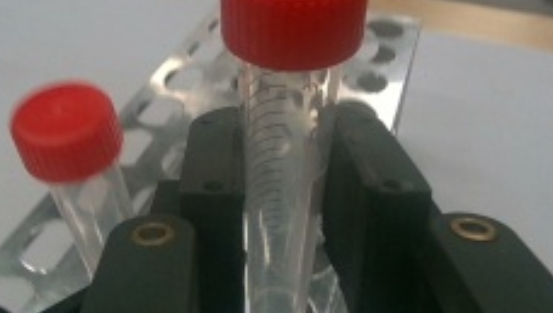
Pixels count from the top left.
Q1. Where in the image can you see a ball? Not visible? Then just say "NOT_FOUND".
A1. NOT_FOUND

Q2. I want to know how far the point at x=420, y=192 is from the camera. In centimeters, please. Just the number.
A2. 7.7

